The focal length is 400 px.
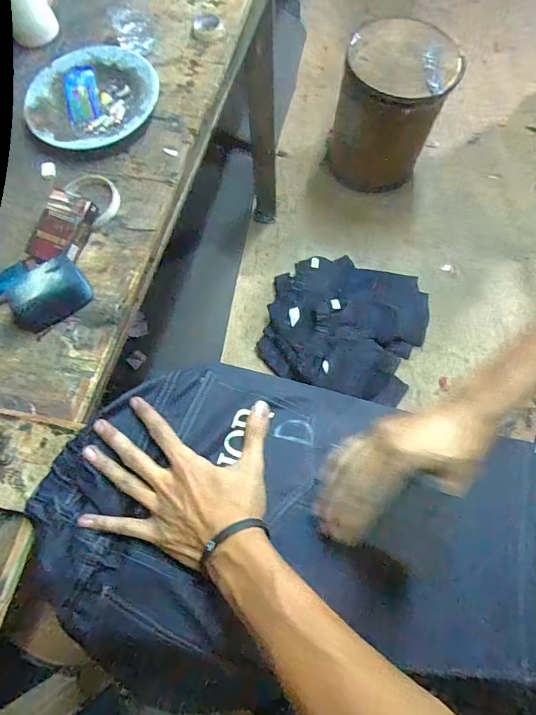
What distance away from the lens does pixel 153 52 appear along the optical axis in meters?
0.66

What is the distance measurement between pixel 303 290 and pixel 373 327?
0.861 ft

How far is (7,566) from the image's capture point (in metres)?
0.41

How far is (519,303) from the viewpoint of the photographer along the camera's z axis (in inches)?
55.40

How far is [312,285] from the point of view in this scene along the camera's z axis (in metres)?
1.31

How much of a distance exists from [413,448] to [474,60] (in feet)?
6.37

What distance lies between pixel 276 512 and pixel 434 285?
1.25m

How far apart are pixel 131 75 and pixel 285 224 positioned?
3.134ft

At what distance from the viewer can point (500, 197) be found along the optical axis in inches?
61.98

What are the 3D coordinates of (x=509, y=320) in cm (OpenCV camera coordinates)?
(81.9, -12.7, 136.6)

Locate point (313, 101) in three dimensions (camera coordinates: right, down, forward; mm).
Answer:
(205, -1145, 1796)

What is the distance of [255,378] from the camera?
0.43m

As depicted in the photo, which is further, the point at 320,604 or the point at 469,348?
the point at 469,348

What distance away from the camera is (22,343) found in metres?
0.49

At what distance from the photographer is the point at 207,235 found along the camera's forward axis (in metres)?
1.44

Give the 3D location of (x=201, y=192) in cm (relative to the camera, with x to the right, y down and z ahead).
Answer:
(-23.3, -57.5, 140.3)

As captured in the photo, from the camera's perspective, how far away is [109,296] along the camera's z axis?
19.84 inches

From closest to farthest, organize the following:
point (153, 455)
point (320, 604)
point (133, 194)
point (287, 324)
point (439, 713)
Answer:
point (439, 713) → point (320, 604) → point (153, 455) → point (133, 194) → point (287, 324)

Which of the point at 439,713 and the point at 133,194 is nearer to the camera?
the point at 439,713

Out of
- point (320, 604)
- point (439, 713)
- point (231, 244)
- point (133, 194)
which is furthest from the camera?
point (231, 244)

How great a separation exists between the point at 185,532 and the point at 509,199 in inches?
69.73

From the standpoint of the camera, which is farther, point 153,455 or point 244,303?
point 244,303

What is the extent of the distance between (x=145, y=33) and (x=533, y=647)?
0.94m
